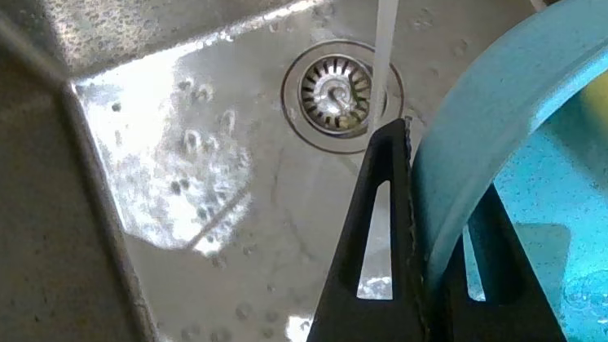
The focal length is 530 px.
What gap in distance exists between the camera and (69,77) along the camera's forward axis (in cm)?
50.8

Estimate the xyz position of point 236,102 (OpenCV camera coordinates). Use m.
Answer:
(-0.062, -0.064, 0.514)

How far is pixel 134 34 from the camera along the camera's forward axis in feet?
1.600

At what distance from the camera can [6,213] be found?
1.076 feet

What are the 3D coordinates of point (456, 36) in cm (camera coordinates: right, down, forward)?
(15.6, -13.7, 53.2)

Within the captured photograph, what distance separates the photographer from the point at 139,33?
48.9cm

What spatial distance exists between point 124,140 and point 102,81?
63 mm

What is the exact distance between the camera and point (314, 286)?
470 millimetres

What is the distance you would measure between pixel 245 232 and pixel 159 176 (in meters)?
0.093

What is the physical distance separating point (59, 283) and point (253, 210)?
17.7 cm

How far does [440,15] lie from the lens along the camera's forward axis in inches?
21.19

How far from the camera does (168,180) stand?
0.496 m

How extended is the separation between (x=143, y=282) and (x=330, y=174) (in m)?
0.186

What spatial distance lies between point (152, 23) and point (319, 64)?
6.06 inches

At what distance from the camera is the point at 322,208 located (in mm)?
488

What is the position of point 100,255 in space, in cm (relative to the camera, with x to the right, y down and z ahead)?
(-15.8, 6.6, 44.0)

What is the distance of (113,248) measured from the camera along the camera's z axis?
47.2 cm

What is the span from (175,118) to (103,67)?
8.2cm
